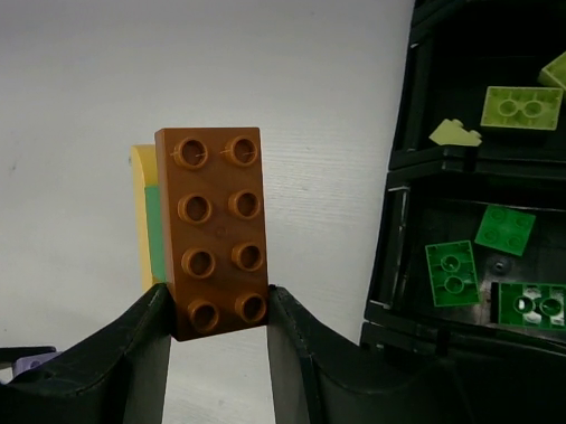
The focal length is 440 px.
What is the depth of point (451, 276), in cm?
32.5
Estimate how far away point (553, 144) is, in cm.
32.5
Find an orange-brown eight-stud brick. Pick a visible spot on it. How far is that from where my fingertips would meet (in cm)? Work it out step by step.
Where the fingertips would meet: pixel (218, 295), depth ≈ 14.9 cm
Orange-brown eight-stud brick: pixel (214, 224), depth ≈ 13.0 cm
Ahead = object depth - fingertip depth = 13.0 - 14.9 = -1.9 cm
Right of the fingertips ≈ -0.1 cm
Down from the fingertips ≈ -2.3 cm
Total distance = √(ahead² + right² + down²) = √((-1.9)² + (-0.1)² + (-2.3)²) = 3.0 cm
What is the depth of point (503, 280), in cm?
32.5
